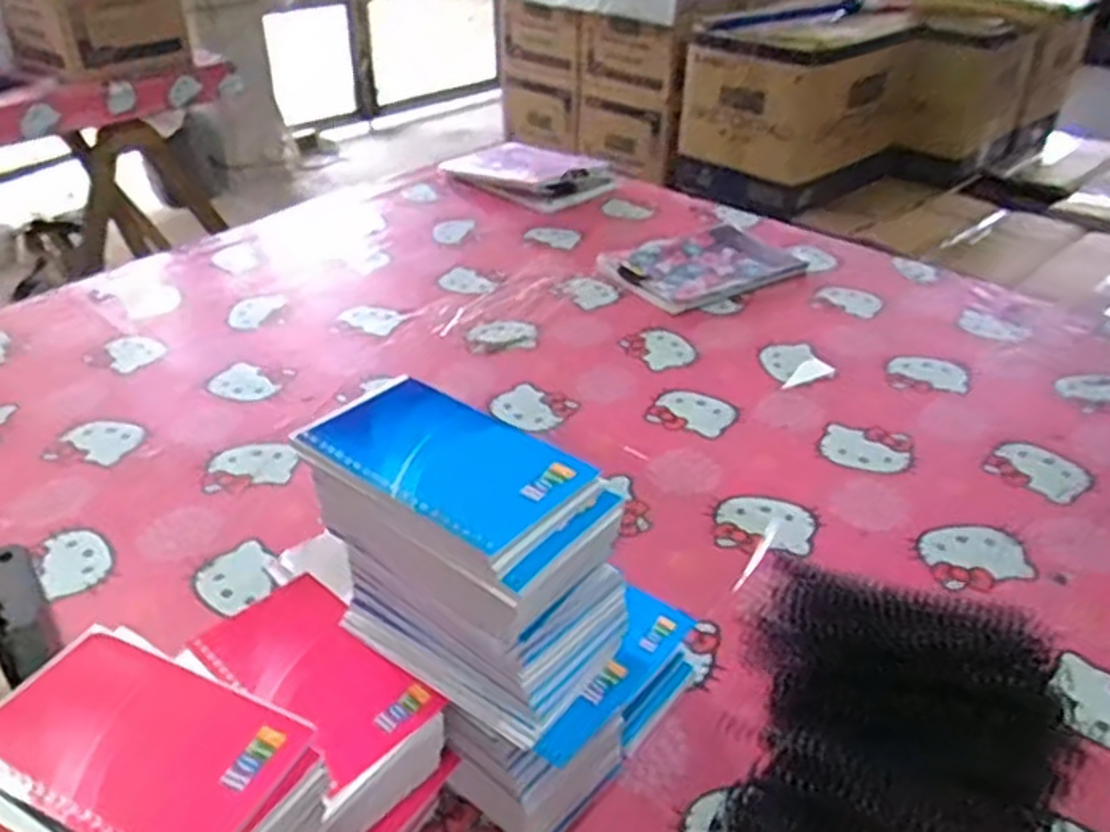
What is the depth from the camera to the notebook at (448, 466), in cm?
43.8
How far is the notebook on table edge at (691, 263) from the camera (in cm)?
113.1
